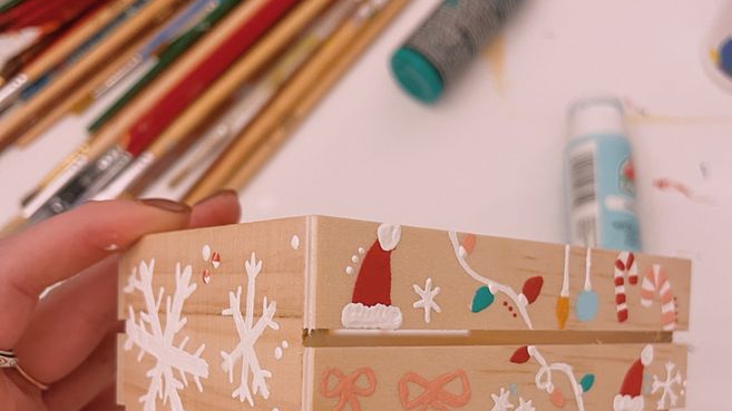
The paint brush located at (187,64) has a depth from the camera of 44.2 cm.
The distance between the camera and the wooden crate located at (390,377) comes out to 26.9 cm.
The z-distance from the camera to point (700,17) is 45.6 cm.
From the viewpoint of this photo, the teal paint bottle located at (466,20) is 43.6 cm away.
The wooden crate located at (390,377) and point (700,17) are 26.7 cm apart.
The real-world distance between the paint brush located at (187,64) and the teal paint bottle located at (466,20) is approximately 11.4 cm.
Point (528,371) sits 29.7 cm from the camera.
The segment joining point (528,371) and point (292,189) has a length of 18.3 cm.
